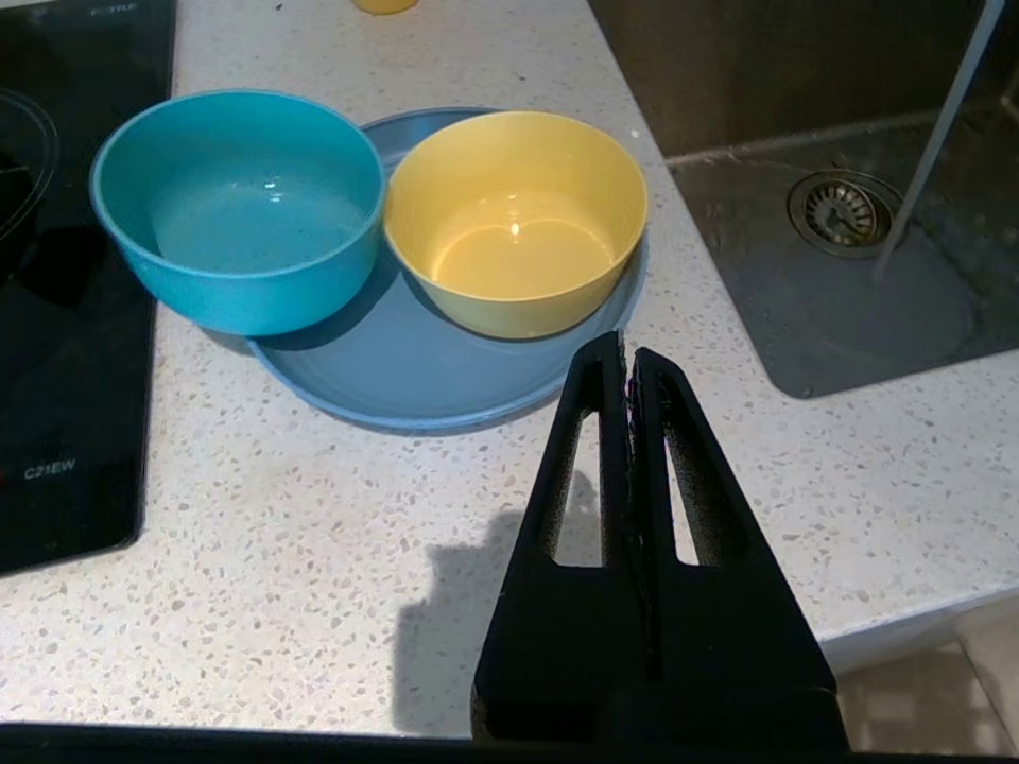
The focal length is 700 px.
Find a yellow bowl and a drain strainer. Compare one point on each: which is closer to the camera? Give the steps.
Yellow bowl: at (516, 192), depth ≈ 36.4 cm
Drain strainer: at (842, 203), depth ≈ 66.2 cm
Depths: 36.4 < 66.2
Closer: yellow bowl
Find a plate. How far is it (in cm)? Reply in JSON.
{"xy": [389, 367], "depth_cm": 32.2}
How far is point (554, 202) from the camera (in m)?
0.361
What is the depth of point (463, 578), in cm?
27.6
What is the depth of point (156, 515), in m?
0.289
